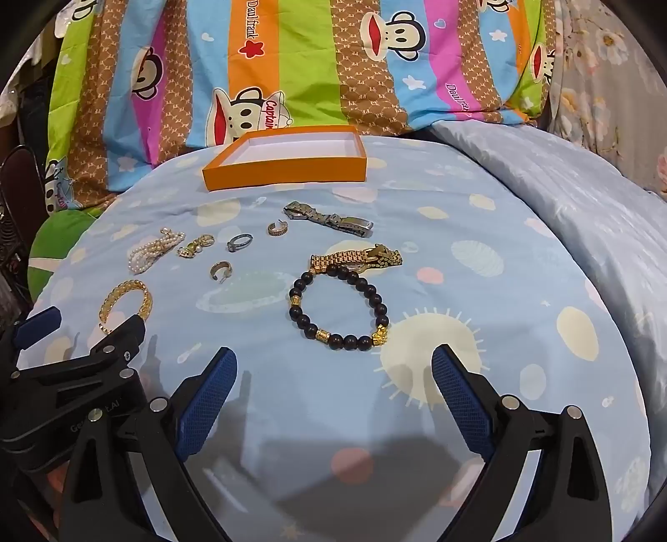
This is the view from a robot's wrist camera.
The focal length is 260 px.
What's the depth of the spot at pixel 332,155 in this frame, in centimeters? about 37.5 cm
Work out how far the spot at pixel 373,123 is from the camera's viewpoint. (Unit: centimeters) about 52.5 cm
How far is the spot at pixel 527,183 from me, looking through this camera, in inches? about 10.6 in
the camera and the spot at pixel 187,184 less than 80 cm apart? yes
